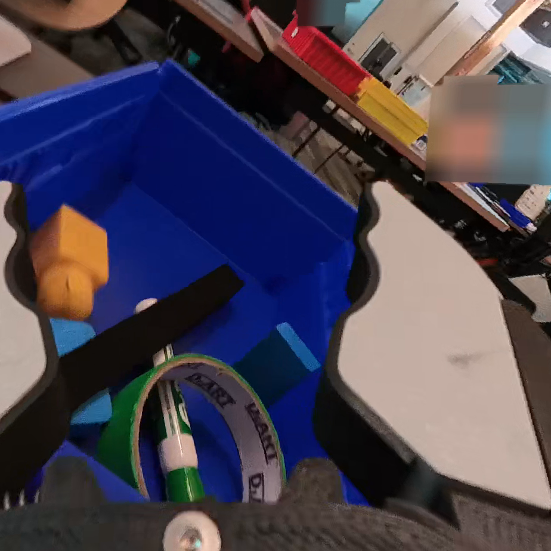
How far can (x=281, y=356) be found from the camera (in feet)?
0.868

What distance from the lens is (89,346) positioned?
0.678 ft

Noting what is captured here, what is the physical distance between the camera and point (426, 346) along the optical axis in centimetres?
8.5

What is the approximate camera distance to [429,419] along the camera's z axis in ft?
0.245

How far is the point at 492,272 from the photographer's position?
3995 mm

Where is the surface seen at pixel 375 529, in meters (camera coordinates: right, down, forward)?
(0.010, 0.026, 0.058)

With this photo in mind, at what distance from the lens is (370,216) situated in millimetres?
116

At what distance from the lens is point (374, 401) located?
0.076m

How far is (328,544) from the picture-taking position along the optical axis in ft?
0.185

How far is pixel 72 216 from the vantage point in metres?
0.230
